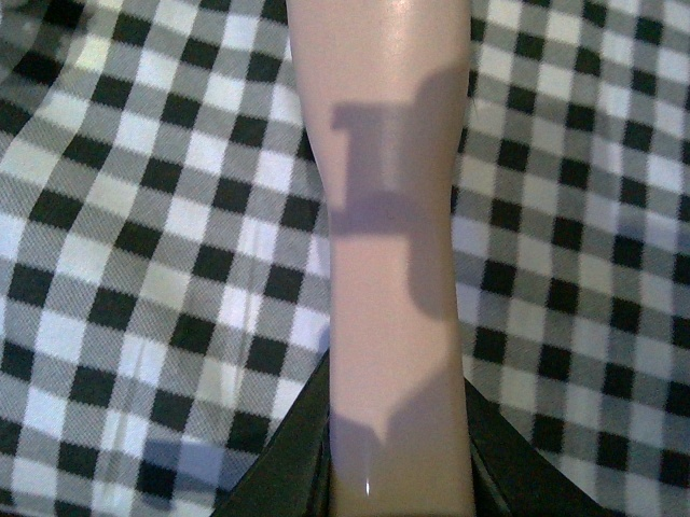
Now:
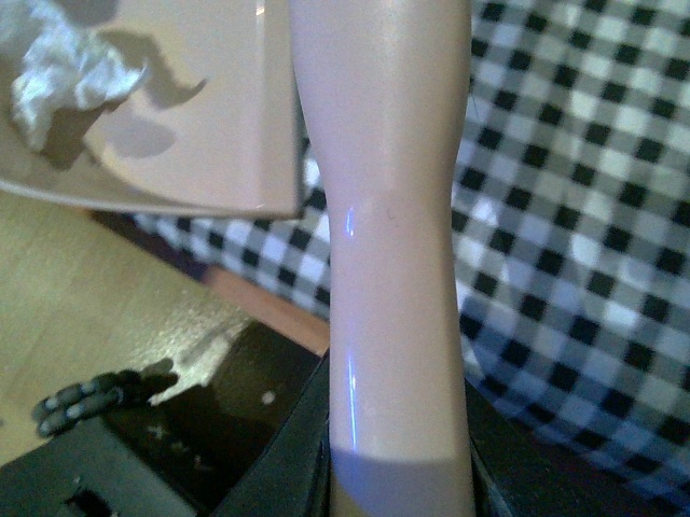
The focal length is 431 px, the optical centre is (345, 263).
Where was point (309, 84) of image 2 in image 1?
moved
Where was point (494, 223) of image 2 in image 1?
[246, 325]
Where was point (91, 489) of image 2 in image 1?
out of view
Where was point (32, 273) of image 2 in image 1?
out of view
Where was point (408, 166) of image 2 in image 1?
moved
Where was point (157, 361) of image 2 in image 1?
out of view
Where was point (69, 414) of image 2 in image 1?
out of view
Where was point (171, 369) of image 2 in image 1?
out of view
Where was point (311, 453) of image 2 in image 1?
on the gripper
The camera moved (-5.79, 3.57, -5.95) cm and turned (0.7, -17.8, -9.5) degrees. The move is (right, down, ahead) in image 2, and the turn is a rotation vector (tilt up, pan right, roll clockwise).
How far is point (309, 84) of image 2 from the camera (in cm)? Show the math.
Same point in image 1: it moved, so can't triangulate
Estimated depth: about 8.9 cm
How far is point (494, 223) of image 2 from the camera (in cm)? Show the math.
Same point in image 1: (246, 325)
Lens distortion: small
Corrected for the turn = (246, 325) rotated by (-0.7, 17.8, 9.5) degrees = (372, 323)
Shift in x = 372 - 494 = -122 px
Pixels from centre = 372 - 345 = 27 px
Depth = (focal length * move right - pixels from centre * move ahead) / shift = (431 * (-5.79) - 27 * (-5.95)) / (-122) = (-2495.49 - (-160.65)) / (-122) = -2334.84 / (-122) = 19.1 cm
